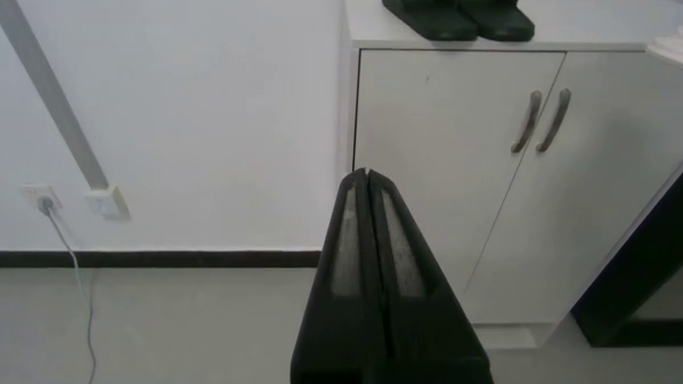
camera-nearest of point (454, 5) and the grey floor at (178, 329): point (454, 5)
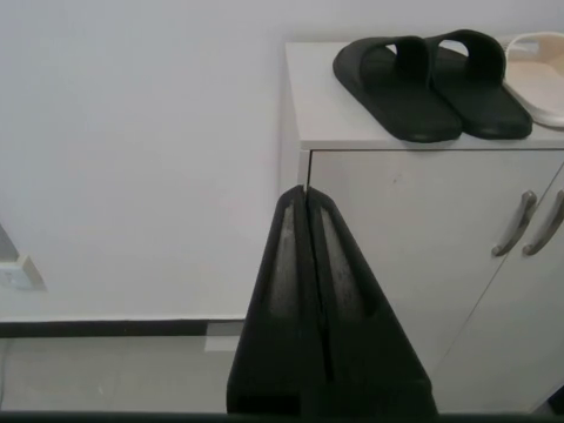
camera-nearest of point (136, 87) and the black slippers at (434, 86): the black slippers at (434, 86)
